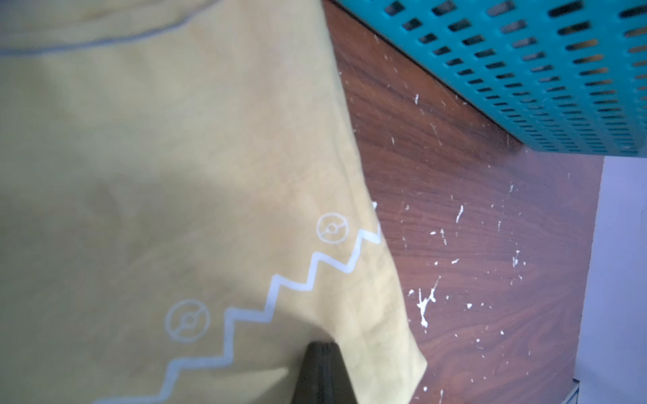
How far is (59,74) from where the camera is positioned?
0.177ft

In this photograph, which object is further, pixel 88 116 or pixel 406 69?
pixel 406 69

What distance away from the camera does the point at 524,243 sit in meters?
0.235

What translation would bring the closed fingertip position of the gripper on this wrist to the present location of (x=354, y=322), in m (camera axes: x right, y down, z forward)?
(0.013, -0.004, 0.003)

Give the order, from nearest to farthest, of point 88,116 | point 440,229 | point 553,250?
point 88,116 → point 440,229 → point 553,250

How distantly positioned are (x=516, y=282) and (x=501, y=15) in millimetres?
240

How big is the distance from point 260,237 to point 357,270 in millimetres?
45

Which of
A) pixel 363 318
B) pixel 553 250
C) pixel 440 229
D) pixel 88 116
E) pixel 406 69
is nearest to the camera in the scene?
pixel 88 116

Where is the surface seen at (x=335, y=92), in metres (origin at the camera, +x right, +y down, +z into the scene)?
(0.005, -0.044, 0.092)

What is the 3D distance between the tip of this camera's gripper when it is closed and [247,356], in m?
0.033

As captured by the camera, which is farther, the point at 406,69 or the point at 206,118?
the point at 406,69

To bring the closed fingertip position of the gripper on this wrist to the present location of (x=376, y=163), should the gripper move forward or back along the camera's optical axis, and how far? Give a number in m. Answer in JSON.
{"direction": "forward", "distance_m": 0.021}

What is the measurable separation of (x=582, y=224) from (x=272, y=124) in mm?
517

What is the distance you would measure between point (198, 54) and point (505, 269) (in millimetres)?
273

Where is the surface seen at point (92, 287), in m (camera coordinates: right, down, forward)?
(-0.061, 0.020, 0.060)

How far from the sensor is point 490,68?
0.115 metres

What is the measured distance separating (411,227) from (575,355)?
55.7 cm

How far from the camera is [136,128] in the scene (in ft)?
0.203

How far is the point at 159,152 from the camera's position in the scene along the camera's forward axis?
65 millimetres

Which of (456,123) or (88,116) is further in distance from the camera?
(456,123)

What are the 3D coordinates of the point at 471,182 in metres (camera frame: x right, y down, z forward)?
(0.111, -0.018, 0.170)

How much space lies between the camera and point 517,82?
121 millimetres

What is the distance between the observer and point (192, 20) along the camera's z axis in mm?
67

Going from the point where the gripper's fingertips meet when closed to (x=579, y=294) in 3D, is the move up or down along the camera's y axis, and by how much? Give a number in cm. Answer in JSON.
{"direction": "down", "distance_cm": 9.1}

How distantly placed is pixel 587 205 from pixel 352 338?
50.6 centimetres

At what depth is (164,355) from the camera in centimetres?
6.6

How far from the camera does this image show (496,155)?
188 millimetres
